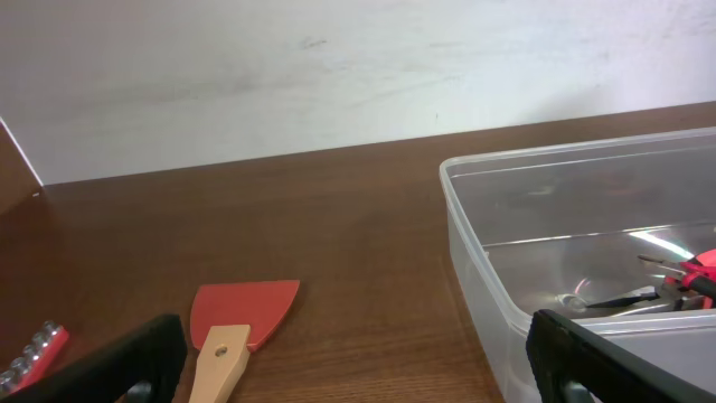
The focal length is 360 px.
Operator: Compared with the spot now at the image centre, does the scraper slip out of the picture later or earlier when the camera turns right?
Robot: earlier
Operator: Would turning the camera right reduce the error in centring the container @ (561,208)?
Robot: yes
